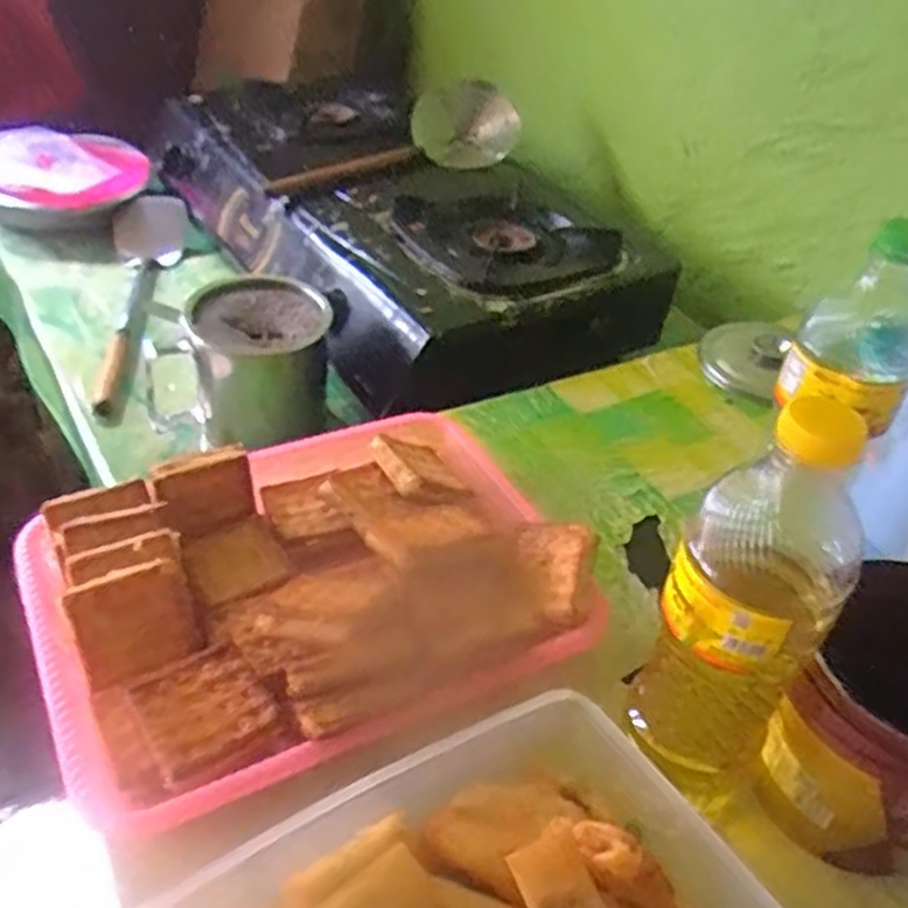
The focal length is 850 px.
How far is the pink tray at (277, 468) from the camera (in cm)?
53.0
